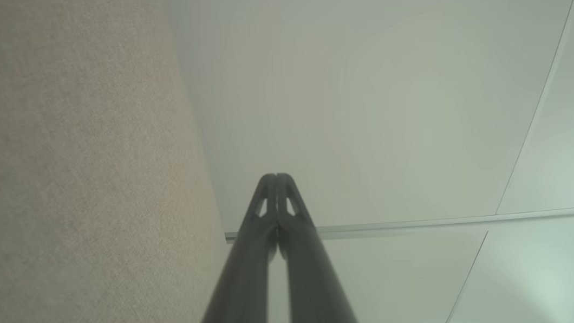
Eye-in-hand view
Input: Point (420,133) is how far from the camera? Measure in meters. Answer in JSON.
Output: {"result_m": 0.753}
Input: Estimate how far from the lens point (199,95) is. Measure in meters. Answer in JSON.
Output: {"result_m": 0.713}
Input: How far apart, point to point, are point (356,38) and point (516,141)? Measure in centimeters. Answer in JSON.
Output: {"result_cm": 53.1}
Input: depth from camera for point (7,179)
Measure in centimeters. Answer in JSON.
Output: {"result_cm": 12.5}
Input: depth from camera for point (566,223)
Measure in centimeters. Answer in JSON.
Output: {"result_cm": 86.8}
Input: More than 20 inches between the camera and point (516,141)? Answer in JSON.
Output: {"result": true}
